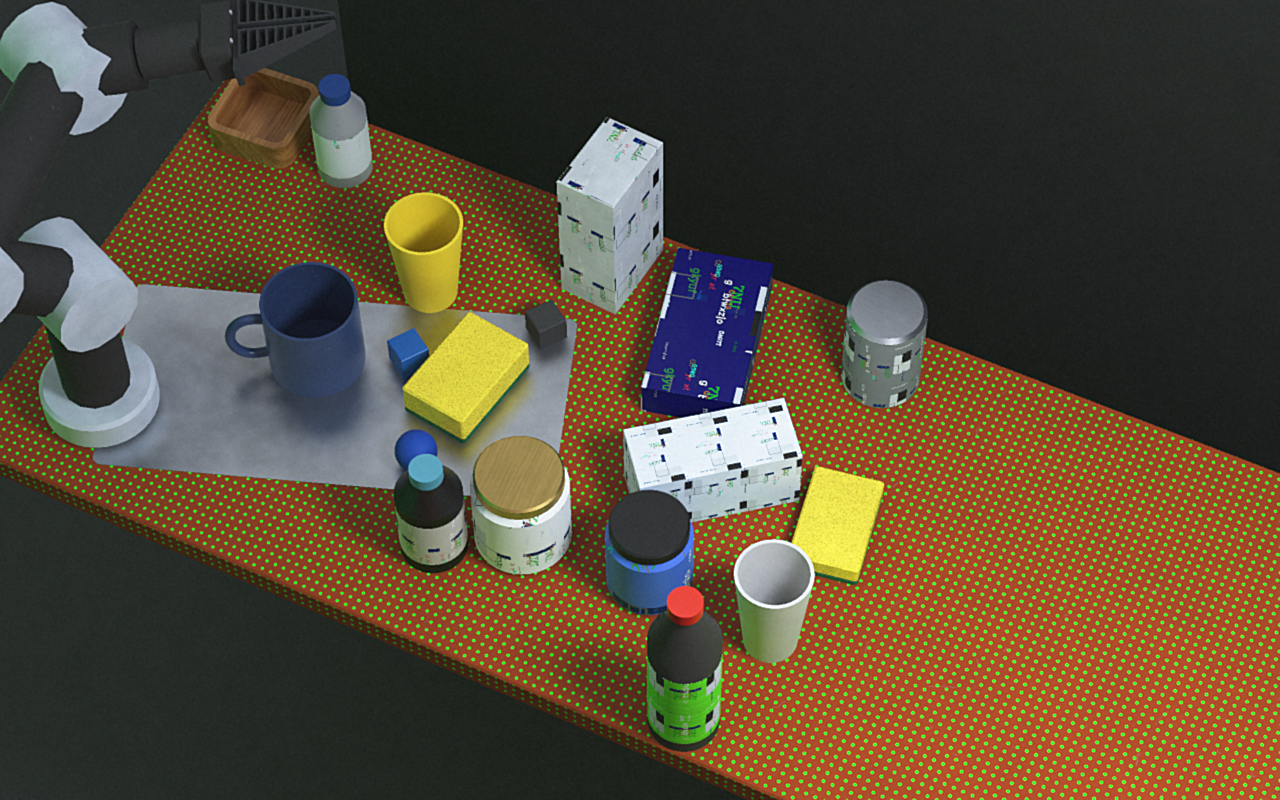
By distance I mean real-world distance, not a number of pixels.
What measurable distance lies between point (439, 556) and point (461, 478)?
10.6 centimetres

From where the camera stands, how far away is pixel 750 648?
2637 millimetres

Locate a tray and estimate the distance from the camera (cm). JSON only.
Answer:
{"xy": [263, 118], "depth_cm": 299.9}

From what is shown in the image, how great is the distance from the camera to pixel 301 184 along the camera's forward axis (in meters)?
2.954

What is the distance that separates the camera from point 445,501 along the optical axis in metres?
2.626

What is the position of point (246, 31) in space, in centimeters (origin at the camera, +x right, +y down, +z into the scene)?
(-35.2, -32.9, 266.6)

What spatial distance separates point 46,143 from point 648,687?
2.320 feet

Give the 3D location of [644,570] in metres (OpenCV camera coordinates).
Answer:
(0.004, 0.149, 2.606)

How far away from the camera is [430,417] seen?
2.777 meters

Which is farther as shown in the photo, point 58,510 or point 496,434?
point 58,510

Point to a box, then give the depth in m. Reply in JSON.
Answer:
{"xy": [610, 215], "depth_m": 2.737}

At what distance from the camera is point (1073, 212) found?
2955 millimetres

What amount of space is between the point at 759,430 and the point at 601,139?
31.5 centimetres

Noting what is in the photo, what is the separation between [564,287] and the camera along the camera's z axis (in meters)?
2.874

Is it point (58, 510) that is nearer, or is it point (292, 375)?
point (292, 375)

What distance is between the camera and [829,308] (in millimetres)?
2865

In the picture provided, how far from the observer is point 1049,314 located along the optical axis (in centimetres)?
310.0

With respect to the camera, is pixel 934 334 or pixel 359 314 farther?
pixel 934 334

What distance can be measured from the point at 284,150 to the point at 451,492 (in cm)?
49.1
